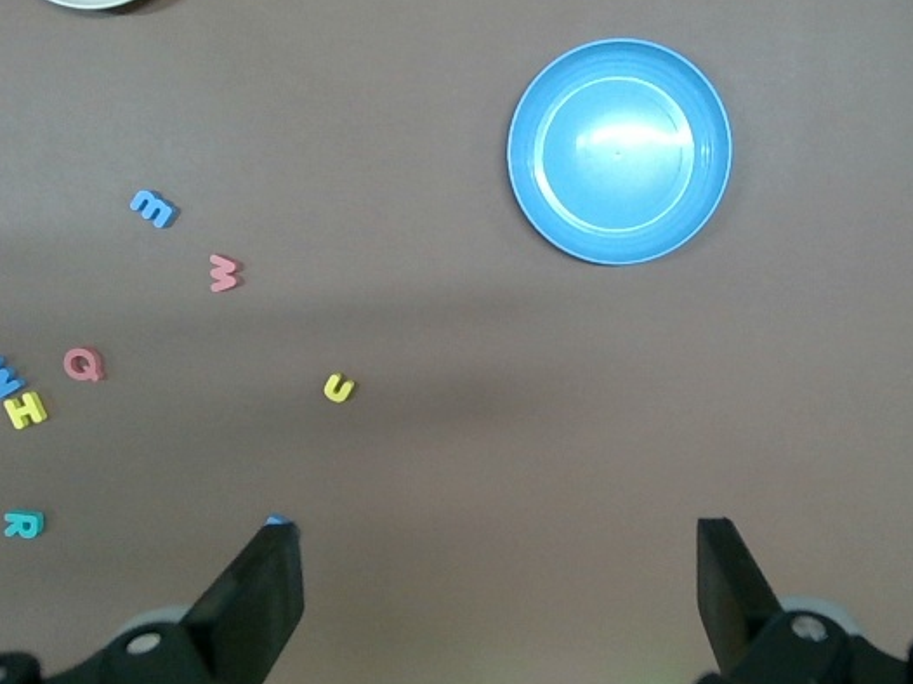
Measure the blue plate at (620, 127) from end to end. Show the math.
Real span ≈ 19.5 cm
Endpoints: (620, 39), (620, 263)
Apparent span = 263 - 39 = 224 px
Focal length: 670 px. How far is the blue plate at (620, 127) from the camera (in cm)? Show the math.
Distance = focal length × real span / apparent span = 670 × 19.5 / 224 = 58.3 cm
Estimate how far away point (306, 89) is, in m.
0.616
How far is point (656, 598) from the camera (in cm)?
67.4
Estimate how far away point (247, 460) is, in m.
0.668
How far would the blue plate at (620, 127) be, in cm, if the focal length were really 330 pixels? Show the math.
Distance = focal length × real span / apparent span = 330 × 19.5 / 224 = 28.7 cm
